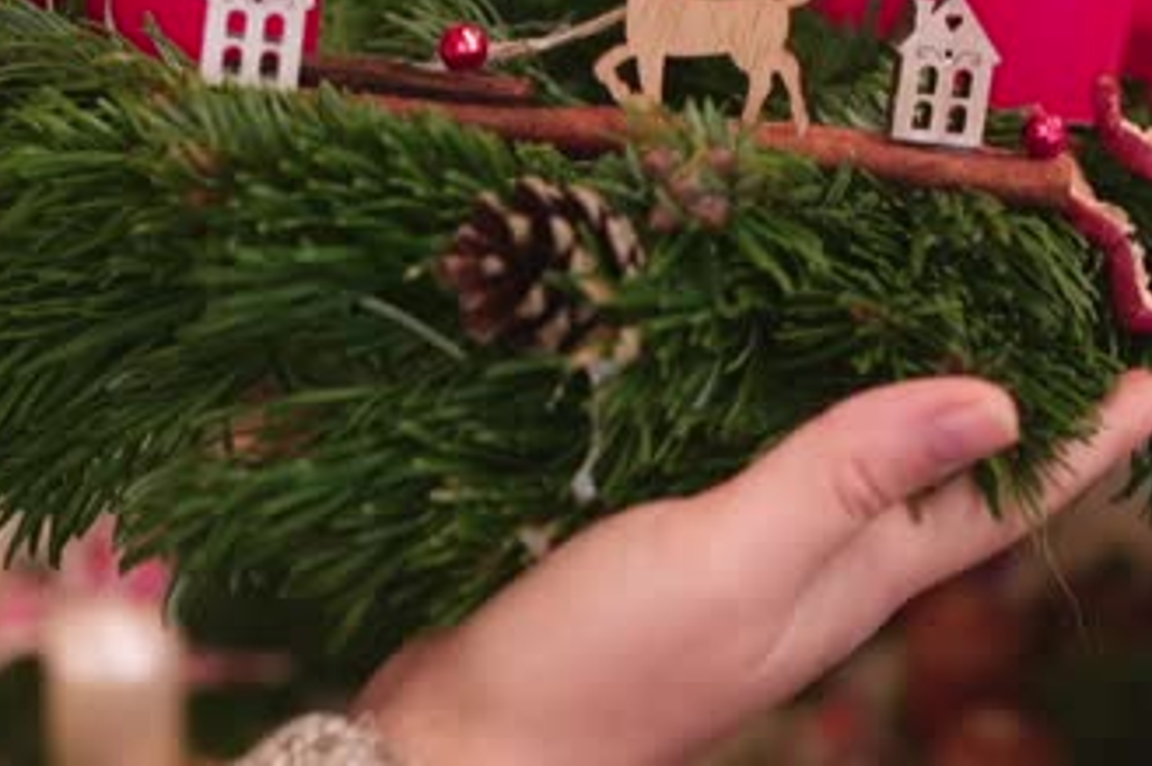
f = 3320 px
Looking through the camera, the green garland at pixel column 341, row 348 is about 24.3 inches away.
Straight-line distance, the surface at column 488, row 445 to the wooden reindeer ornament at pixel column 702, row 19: 3.9 inches.
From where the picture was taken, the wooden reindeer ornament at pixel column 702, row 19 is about 25.6 inches away.
